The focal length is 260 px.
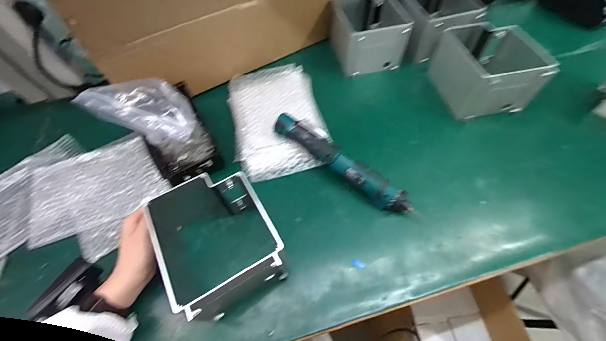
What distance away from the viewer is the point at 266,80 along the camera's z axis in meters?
0.553

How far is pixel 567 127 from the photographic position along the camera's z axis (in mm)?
517

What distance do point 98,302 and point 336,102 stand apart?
498 millimetres

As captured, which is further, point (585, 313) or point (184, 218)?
point (585, 313)

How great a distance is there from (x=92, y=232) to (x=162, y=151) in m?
0.168

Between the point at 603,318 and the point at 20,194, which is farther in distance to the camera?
the point at 603,318

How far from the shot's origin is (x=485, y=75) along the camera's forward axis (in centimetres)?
43.4

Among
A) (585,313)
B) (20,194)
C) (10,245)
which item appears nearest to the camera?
(10,245)

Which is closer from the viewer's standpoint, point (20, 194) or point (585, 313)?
point (20, 194)

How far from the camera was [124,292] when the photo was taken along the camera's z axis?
0.333 meters

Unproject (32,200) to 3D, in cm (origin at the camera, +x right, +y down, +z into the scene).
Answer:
(-45.4, 5.0, 43.4)

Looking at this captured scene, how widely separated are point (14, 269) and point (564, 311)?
108.2 cm

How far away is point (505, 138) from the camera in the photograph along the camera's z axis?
519 mm

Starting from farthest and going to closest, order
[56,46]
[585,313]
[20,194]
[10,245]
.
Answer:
[585,313], [56,46], [20,194], [10,245]

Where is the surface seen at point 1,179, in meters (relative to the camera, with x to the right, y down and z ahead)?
(-0.529, 0.017, 0.453)

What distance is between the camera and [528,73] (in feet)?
1.468

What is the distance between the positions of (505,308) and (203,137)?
894mm

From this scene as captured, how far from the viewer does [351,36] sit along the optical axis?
20.59 inches

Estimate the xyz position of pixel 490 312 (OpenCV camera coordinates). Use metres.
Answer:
(0.544, 0.411, 0.748)

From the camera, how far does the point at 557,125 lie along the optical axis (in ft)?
1.710

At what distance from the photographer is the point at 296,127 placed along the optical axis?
0.444 metres

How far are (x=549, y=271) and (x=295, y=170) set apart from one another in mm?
685

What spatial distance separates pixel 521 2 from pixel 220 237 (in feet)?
3.255
